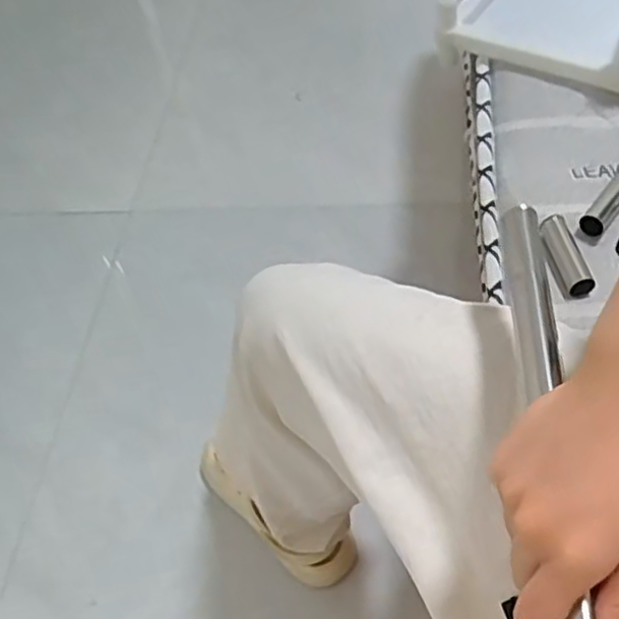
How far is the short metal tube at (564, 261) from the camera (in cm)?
57.3
